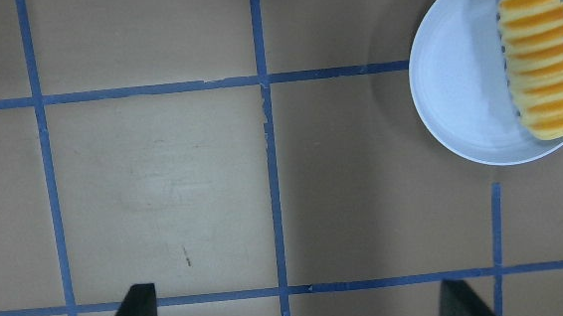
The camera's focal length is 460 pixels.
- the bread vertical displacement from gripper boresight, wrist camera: 3.6 in up
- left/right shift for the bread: 10.2 in right
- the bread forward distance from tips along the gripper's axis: 11.4 in
